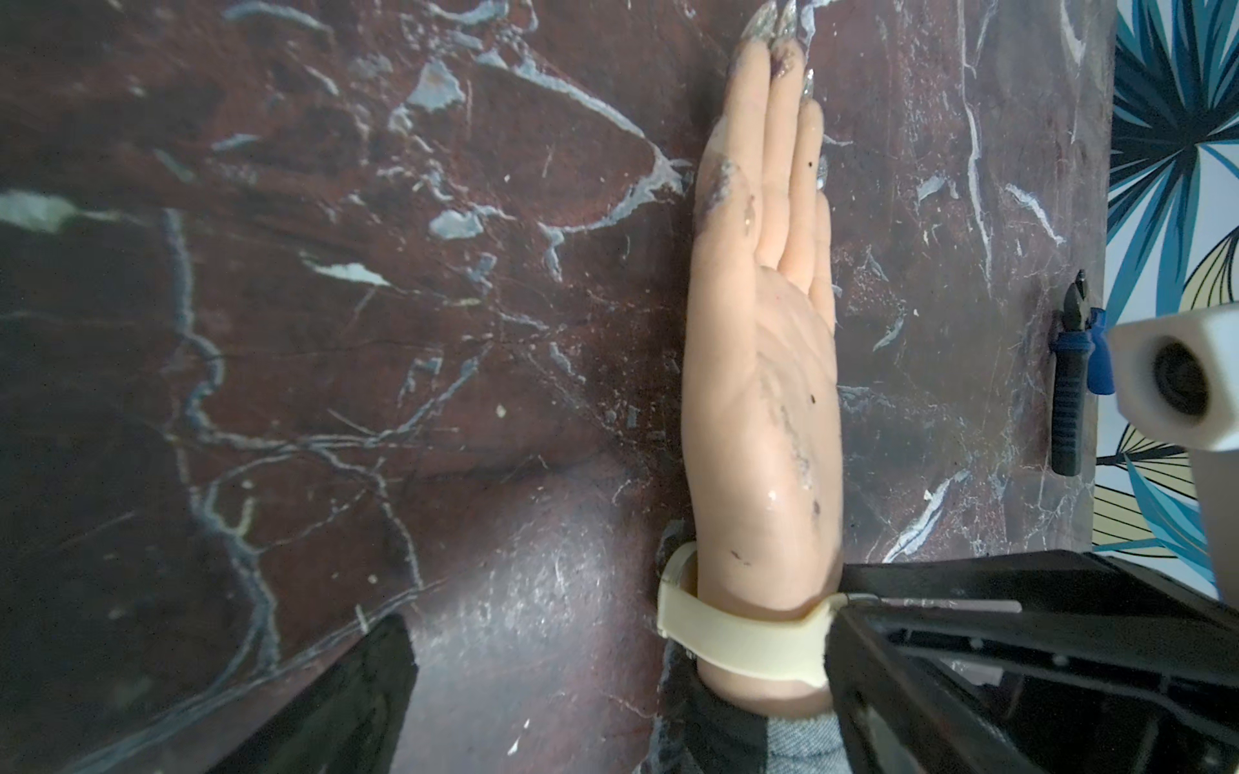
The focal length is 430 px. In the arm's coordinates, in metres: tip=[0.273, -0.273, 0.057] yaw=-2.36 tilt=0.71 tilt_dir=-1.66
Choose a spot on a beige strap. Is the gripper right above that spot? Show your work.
Beige strap: at (759, 649)
Going straight down, the gripper lands at: (540, 561)
Error right in the image ≈ 0.050 m
Error up in the image ≈ -0.021 m
Image right, in the arm's axes = (cos(yaw), sin(yaw)) = (cos(-2.36), sin(-2.36)) = (-0.710, -0.704)
Image up, in the arm's axes = (-sin(yaw), cos(yaw)) = (0.704, -0.710)
Move = error right · image right + error up · image up = 0.050 · (-0.710, -0.704) + (-0.021) · (0.704, -0.710) = (-0.050, -0.020) m
Goal = tip + move = (0.273, -0.273) + (-0.050, -0.020) = (0.223, -0.293) m
Length of the move = √((-0.050)² + (-0.020)²) = 0.054 m
Lined up (within 0.02 m)? 0.054 ≥ 0.02, so no
